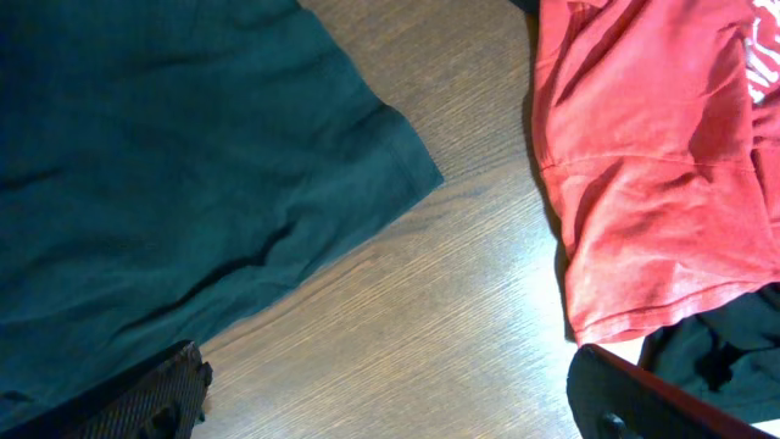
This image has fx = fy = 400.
Suppose a robot drags the garment at [212, 160] a little to the left. Relative to the image, is that toward the centre or away from the centre?
=> Away from the centre.
Is a small leftward camera yaw a good way to centre the cloth at [656, 142]?
=> No.
To back away from the garment at [212, 160], should the gripper move toward the left or right side of the image?
=> Right.
